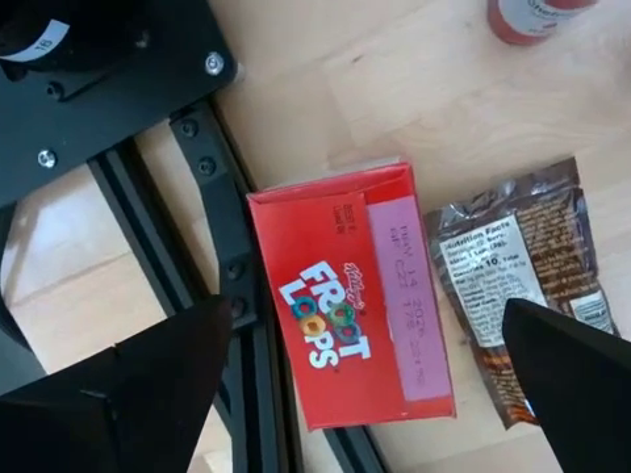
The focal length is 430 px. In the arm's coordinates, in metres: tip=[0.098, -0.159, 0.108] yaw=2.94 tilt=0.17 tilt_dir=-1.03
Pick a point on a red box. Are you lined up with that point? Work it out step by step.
Red box: pixel (338, 224)
Spot straight below the gripper: (365, 313)
Offset right in the picture ≈ -0.008 m
Offset up in the picture ≈ 0.023 m
Picture right, in the arm's axes = (cos(yaw), sin(yaw)) = (cos(2.94), sin(2.94)) = (-0.980, 0.200)
Picture up, in the arm's axes = (-sin(yaw), cos(yaw)) = (-0.200, -0.980)
Move = offset right · picture right + offset up · picture up = -0.008 · (-0.980, 0.200) + 0.023 · (-0.200, -0.980) = (0.003, -0.024) m
Target = tip + move = (0.098, -0.159) + (0.003, -0.024) = (0.101, -0.183) m
Length of the move = √(0.003² + (-0.024)²) = 0.024 m
Lined up (within 0.02 m)? 0.024 ≥ 0.02, so no
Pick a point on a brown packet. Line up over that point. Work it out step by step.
Brown packet: pixel (510, 235)
Spot straight below the gripper: (365, 313)
Offset right in the picture ≈ 0.070 m
Offset up in the picture ≈ -0.003 m
Picture right, in the arm's axes = (cos(yaw), sin(yaw)) = (cos(2.94), sin(2.94)) = (-0.980, 0.200)
Picture up, in the arm's axes = (-sin(yaw), cos(yaw)) = (-0.200, -0.980)
Move = offset right · picture right + offset up · picture up = 0.070 · (-0.980, 0.200) + (-0.003) · (-0.200, -0.980) = (-0.068, 0.017) m
Target = tip + move = (0.098, -0.159) + (-0.068, 0.017) = (0.030, -0.142) m
Length of the move = √((-0.068)² + 0.017²) = 0.070 m
Lined up already (within 0.02 m)? 0.070 ≥ 0.02, so no
